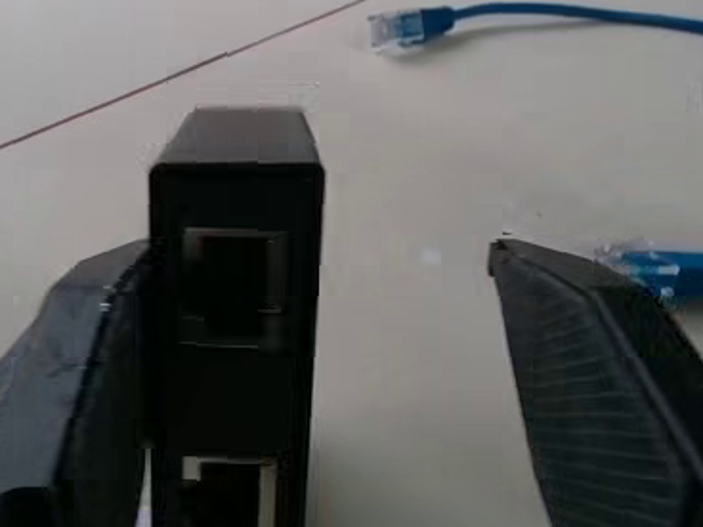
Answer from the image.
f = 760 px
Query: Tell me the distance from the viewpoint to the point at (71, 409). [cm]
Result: 6.3 cm.
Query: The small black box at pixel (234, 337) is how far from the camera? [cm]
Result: 8.9 cm.
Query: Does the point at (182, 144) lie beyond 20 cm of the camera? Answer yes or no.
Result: No.
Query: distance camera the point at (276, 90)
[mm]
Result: 261 mm.
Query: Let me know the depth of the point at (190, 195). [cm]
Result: 8.4 cm.
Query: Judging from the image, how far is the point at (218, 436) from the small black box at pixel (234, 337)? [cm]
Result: 1.3 cm.
